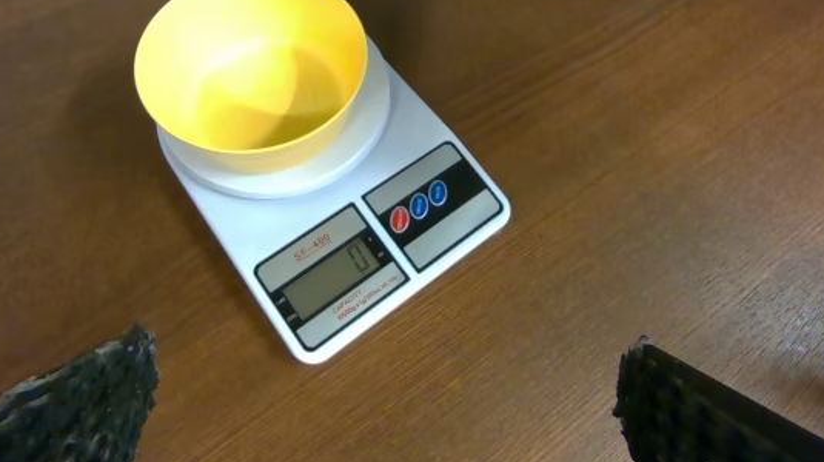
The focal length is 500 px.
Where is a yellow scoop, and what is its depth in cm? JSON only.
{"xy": [251, 48], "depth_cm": 31.0}
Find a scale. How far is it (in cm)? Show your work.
Location: (344, 228)
Edges: (228, 253), (433, 114)
Span in the image = √((433 - 228)² + (253 - 114)²) = 248 px
Real span ≈ 15.0 cm
Distance = focal length × real span / span in the image = 500 × 15.0 / 248 = 30.2 cm
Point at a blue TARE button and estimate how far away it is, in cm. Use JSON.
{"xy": [436, 190], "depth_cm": 30.3}
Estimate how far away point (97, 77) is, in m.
0.352
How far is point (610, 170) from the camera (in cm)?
33.9
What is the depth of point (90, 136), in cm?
33.1
